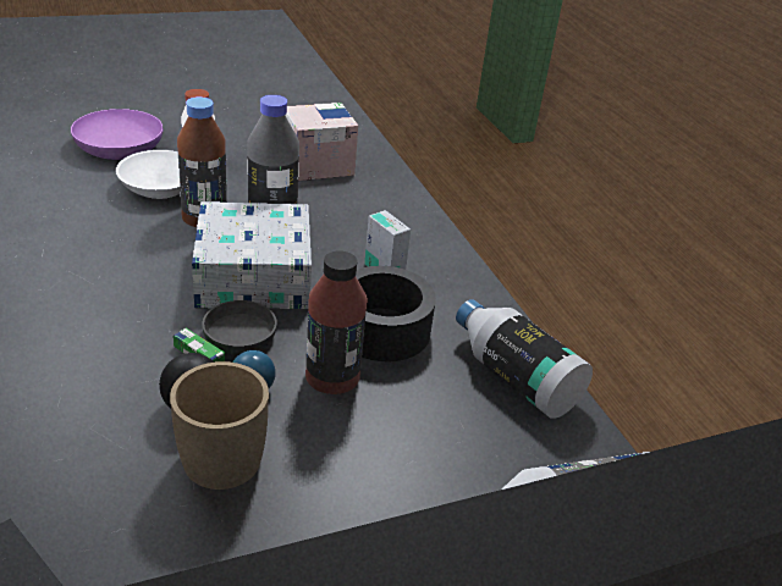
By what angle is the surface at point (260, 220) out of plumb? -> Roughly 90 deg.
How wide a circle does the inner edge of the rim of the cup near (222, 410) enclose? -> Roughly 7 centimetres.
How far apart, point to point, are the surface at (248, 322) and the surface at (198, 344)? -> Roughly 7 centimetres.
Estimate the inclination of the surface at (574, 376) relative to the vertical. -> Roughly 1 deg.
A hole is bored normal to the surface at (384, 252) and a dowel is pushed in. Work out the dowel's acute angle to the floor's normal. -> Roughly 90 deg.
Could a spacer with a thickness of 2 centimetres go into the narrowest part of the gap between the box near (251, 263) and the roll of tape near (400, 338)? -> Yep.
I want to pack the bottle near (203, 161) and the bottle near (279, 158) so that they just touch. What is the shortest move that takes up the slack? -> Roughly 3 centimetres.
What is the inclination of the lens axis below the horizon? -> Roughly 36 deg.
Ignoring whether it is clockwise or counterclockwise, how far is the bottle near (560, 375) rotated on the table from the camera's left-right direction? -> Roughly 51 deg.
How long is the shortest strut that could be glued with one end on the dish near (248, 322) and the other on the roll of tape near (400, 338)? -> Roughly 6 centimetres.
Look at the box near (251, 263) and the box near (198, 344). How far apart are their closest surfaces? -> Roughly 5 centimetres.
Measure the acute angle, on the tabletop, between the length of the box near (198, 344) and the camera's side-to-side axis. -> Roughly 37 deg.
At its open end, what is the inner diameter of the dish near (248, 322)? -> Roughly 7 centimetres.
